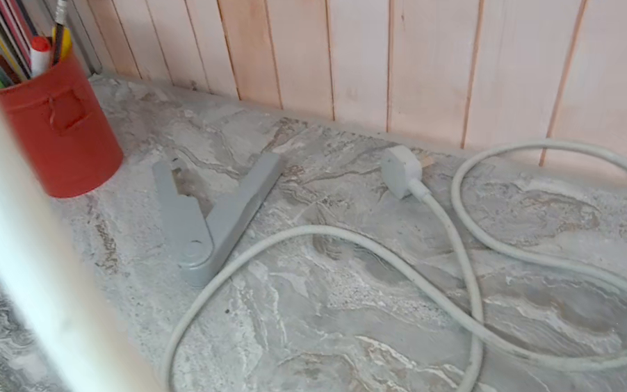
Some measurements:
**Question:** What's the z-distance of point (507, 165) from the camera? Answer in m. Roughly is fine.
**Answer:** about 0.41 metres

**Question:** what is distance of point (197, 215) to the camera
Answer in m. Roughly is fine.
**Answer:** about 0.38 metres

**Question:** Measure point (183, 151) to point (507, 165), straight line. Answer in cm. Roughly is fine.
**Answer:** about 32 centimetres

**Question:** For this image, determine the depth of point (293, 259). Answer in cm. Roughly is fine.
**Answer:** about 37 centimetres

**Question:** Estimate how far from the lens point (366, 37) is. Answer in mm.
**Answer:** about 455 millimetres

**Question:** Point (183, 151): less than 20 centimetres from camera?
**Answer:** nope

